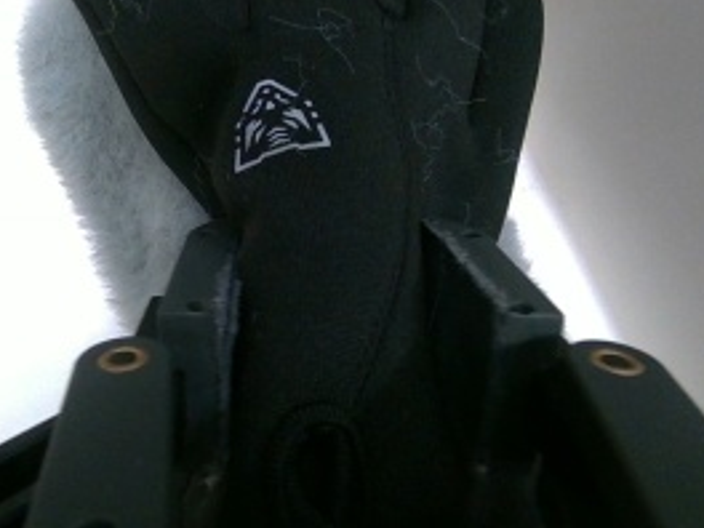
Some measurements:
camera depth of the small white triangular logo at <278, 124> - 4.1 inches
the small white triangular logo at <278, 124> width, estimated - 0.6 inches
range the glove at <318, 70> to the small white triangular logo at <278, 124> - 0.6 inches
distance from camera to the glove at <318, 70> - 4.3 inches
